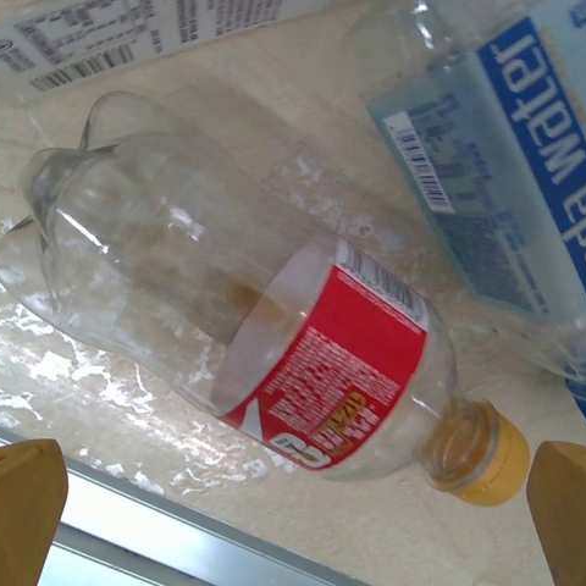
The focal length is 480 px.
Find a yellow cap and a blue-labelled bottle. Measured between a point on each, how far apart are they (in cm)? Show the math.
Yellow cap: at (498, 482), depth ≈ 14.3 cm
Blue-labelled bottle: at (509, 109), depth ≈ 11.3 cm
Gap across the image ≈ 10.1 cm
Depth gap = 14.3 - 11.3 = 3.0 cm
Distance = √(gap across the image² + depth gap²) = √(10.1² + 3.0²) = 10.5 cm
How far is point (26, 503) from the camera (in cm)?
8.2
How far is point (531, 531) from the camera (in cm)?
19.9
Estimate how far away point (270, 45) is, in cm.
15.5
